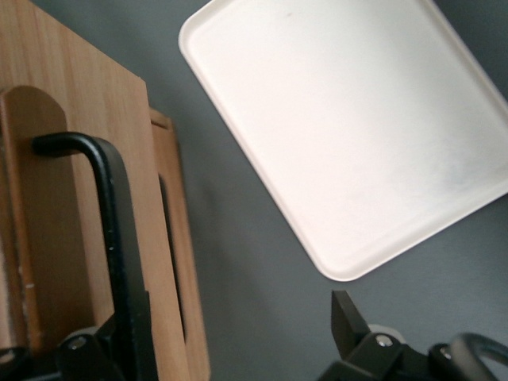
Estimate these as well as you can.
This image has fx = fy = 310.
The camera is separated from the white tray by fourteen inches.
